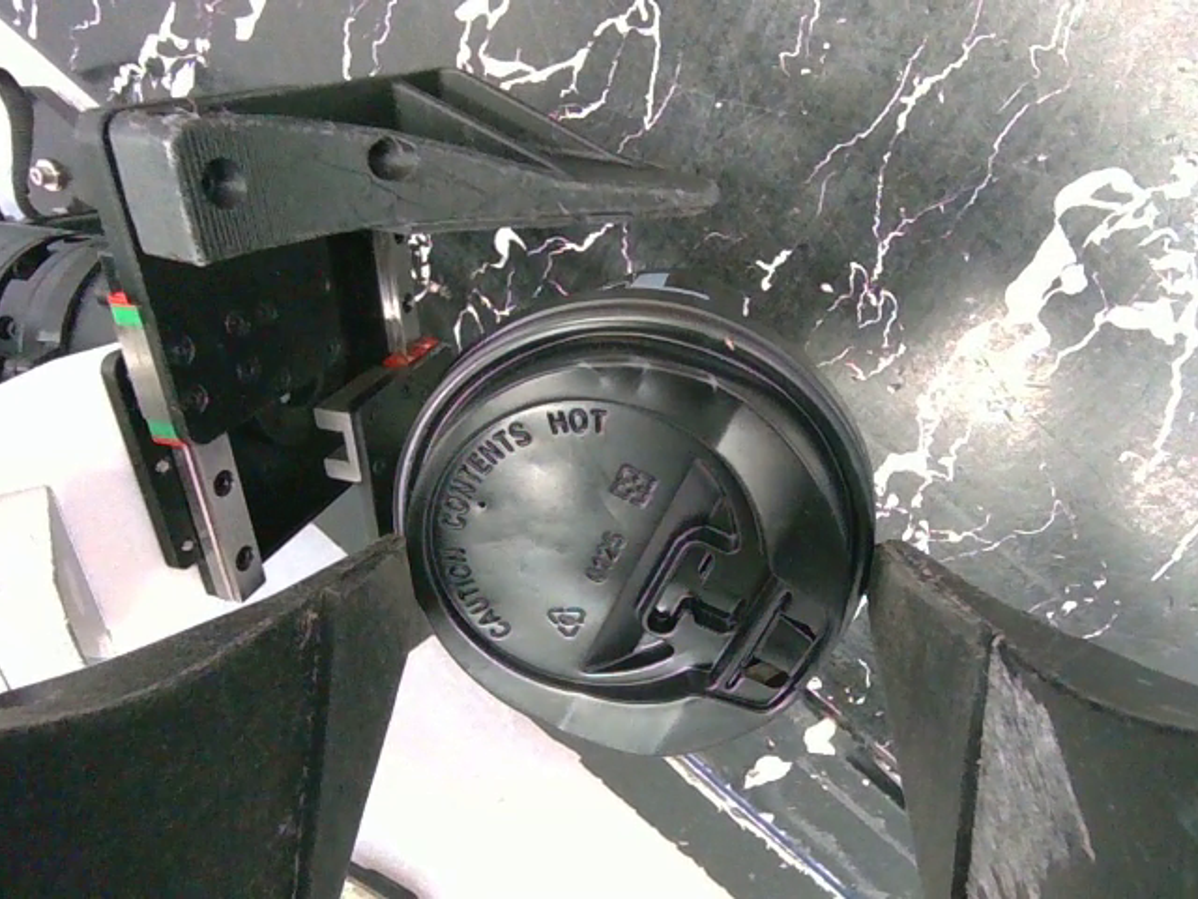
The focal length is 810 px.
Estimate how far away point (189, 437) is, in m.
0.157
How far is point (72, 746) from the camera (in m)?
0.063
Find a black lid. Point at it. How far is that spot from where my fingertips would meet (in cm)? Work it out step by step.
Where the fingertips would meet: pixel (639, 554), depth ≈ 14.9 cm
Black lid: pixel (633, 501), depth ≈ 13.7 cm
Ahead = object depth - fingertip depth = 13.7 - 14.9 = -1.2 cm
Right of the fingertips ≈ 0.0 cm
Down from the fingertips ≈ -1.0 cm
Total distance = √(ahead² + right² + down²) = √((-1.2)² + 0.0² + (-1.0)²) = 1.6 cm
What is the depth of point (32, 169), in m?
0.393
